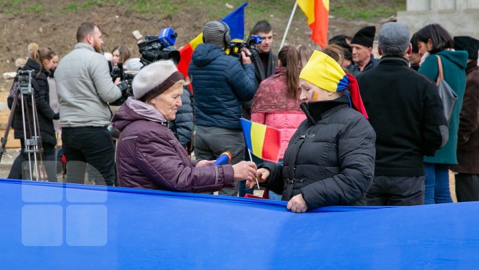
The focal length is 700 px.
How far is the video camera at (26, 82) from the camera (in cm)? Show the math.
Opposite edges: (24, 70), (26, 94)
Actual size ≈ 26.3 cm
Size in the image = √((26 − 24)² + (94 − 70)²) = 24 px
Depth = focal length × actual size / size in the image = 700 × 26.3 / 24 = 767.1 cm
